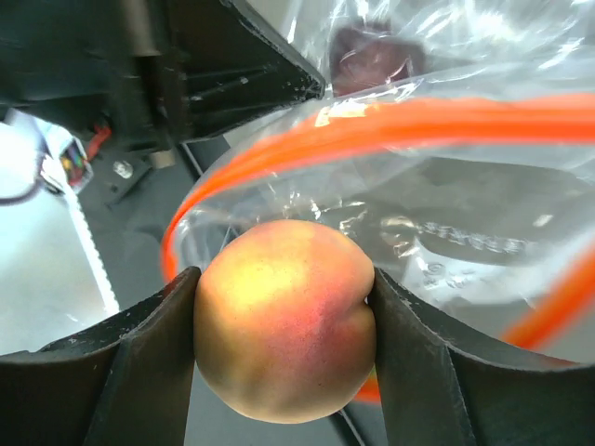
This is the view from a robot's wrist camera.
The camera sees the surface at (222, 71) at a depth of 16.4cm.
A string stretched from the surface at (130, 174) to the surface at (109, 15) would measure 21.2cm.
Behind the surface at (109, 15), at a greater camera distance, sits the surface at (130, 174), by 19.4cm.
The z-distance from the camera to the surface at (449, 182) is 19.9cm.
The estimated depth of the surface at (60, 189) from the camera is 35.8cm.
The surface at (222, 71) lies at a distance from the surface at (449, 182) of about 13.1cm.
